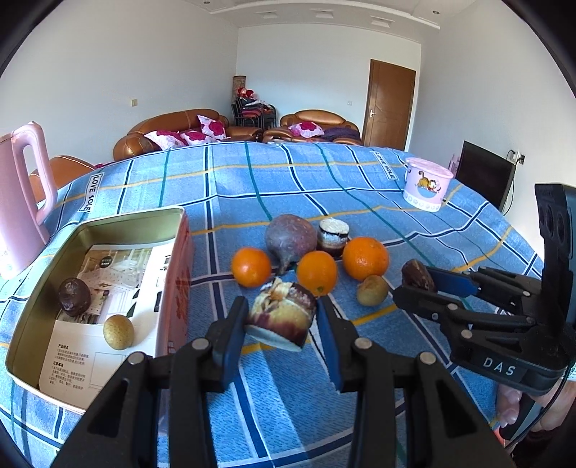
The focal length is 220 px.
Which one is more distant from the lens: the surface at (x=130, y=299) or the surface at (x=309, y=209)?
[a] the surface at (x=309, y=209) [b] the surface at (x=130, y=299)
a
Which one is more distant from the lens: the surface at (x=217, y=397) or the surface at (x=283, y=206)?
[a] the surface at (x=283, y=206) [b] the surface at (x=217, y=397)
a
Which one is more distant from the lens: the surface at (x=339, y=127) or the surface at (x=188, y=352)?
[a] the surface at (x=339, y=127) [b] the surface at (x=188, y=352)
a
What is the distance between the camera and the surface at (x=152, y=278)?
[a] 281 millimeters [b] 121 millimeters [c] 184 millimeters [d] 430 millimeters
c
